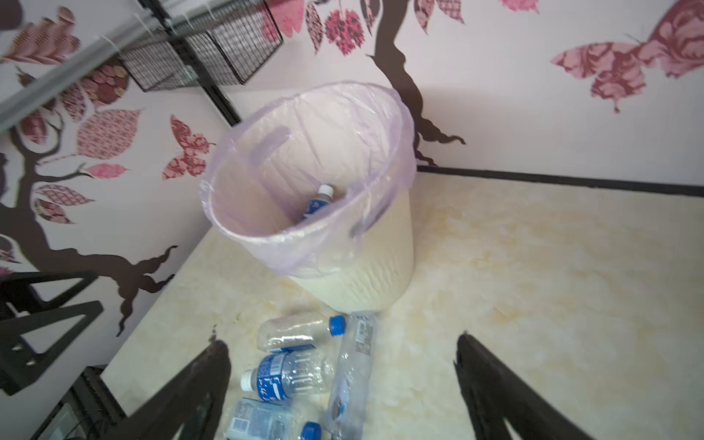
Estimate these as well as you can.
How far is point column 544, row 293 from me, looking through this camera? approx. 38.7 centimetres
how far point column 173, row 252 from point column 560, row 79 approx. 99.5 centimetres
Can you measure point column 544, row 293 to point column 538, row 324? approx. 4.9 centimetres
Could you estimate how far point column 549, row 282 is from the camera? approx. 39.3 centimetres
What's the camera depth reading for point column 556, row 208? approx. 45.3 centimetres
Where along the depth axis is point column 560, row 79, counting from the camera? approx. 40.7 centimetres
